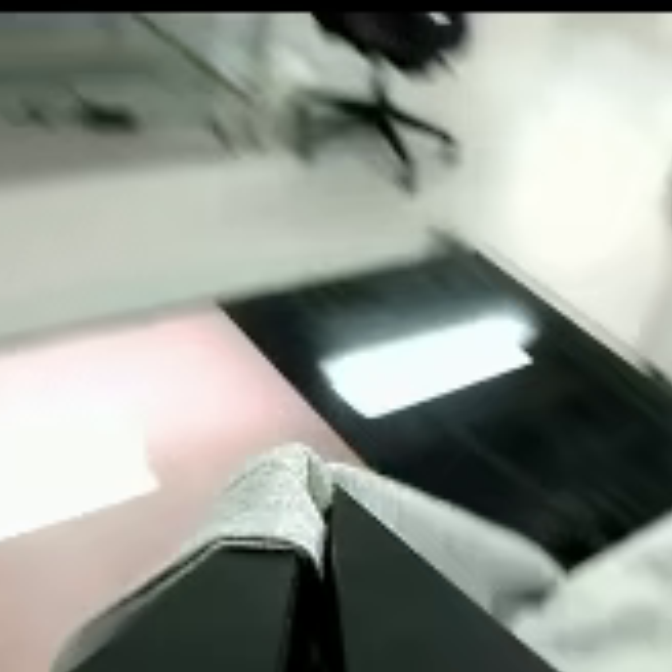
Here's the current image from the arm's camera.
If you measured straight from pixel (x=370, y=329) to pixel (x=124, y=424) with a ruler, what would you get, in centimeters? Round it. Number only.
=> 38
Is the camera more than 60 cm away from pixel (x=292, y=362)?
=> yep
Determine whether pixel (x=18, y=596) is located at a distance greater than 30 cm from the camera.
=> yep
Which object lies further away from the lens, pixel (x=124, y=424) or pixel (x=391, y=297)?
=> pixel (x=391, y=297)
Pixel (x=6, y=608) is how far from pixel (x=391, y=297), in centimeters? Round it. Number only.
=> 71
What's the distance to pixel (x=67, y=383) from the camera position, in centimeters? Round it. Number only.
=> 105
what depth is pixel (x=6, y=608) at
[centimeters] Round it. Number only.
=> 80
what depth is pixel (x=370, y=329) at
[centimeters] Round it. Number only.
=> 127
